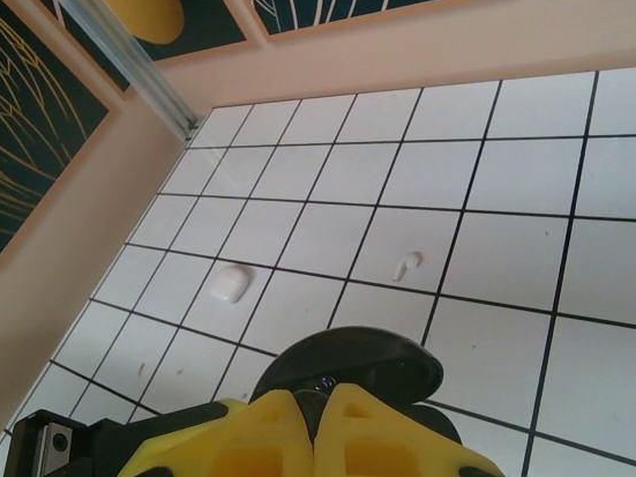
> how far ahead along the gripper direction is the white earbud @ column 408, row 267
Answer in mm.
343 mm
> If you want to line up with the white earbud @ column 408, row 267, is it a left or a right move?
right
